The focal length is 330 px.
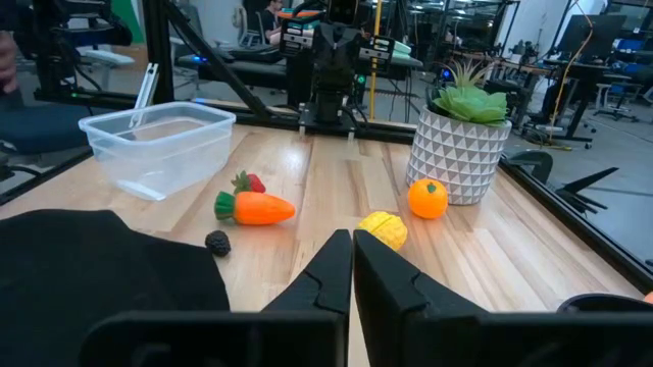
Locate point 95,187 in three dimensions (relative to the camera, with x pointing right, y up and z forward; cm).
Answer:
(-30.1, -0.1, 42.9)

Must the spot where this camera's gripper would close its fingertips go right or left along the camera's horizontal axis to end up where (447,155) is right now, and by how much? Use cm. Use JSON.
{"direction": "right", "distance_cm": 16.9}

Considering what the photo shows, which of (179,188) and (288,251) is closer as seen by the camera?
(288,251)

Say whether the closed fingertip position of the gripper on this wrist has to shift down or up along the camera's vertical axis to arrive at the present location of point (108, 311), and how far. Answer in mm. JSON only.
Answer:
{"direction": "down", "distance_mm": 66}

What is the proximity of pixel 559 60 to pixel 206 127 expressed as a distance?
5437 mm

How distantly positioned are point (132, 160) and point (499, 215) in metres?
0.511

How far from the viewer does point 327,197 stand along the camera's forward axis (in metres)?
0.482

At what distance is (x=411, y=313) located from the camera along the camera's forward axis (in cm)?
5.9

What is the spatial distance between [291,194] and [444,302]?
42.4cm

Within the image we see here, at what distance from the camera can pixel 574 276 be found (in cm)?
38.0

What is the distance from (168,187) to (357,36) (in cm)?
36.4

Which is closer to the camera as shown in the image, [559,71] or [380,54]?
[380,54]

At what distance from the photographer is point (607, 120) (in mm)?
5338

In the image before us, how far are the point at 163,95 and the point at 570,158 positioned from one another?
4.647m

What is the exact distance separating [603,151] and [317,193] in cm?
544.7

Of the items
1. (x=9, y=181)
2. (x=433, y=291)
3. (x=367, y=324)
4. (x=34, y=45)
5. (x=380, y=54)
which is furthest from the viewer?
(x=34, y=45)

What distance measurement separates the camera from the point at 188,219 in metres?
0.389

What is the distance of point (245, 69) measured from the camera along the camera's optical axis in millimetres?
1065

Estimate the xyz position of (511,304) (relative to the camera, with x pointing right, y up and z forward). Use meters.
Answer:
(0.189, -0.119, 0.326)

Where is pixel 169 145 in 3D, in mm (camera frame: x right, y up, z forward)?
(-188, 50, 399)

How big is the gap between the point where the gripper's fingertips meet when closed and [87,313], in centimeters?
20.1

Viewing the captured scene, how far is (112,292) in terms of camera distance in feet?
0.771

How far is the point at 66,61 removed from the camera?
0.698 meters

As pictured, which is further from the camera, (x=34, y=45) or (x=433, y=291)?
(x=34, y=45)

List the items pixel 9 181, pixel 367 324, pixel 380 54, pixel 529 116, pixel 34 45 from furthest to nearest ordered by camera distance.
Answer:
pixel 529 116 → pixel 34 45 → pixel 380 54 → pixel 9 181 → pixel 367 324

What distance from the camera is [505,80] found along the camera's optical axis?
530.7cm

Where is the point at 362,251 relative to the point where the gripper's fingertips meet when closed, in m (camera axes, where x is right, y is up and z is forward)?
(0.000, 0.001, -0.021)
